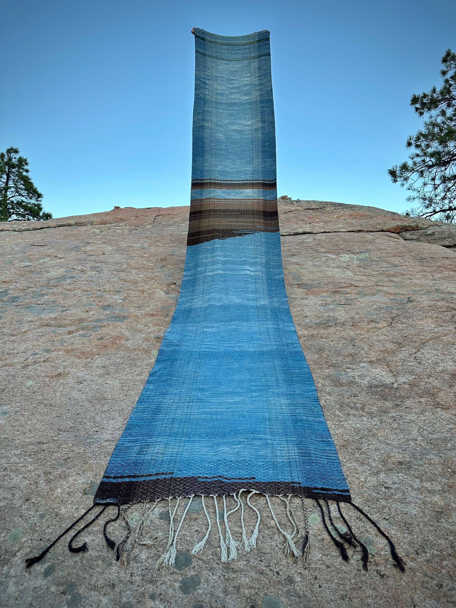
[INFO] the twisted fringe cord @ column 58, row 539 estimated length: 20 cm
[INFO] depth reading for the twisted fringe cord @ column 58, row 539: 95 cm
